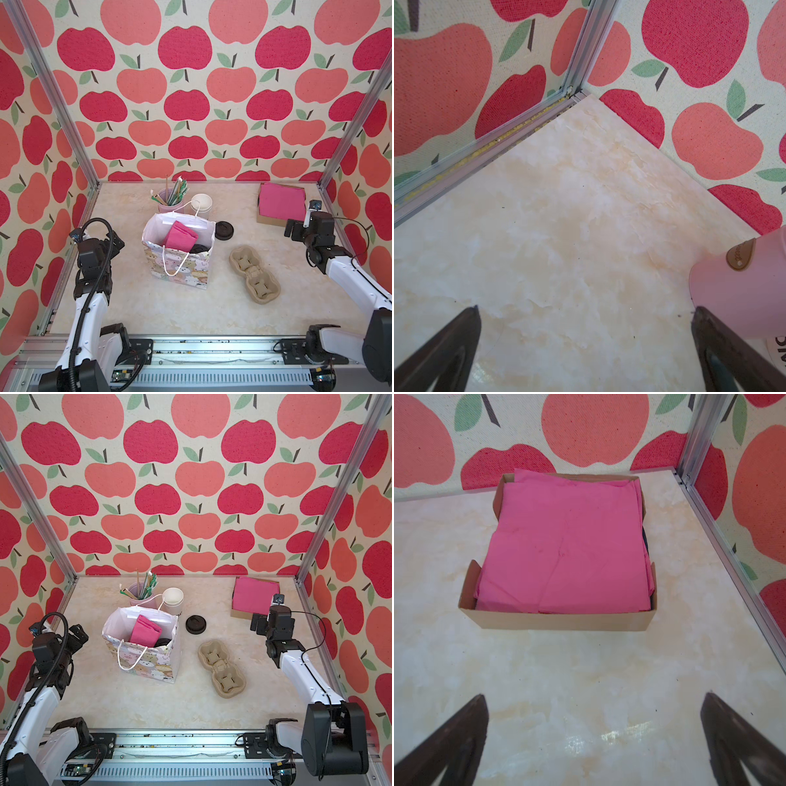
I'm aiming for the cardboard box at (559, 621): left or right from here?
left
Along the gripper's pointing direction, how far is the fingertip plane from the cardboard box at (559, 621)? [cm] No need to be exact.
about 13 cm
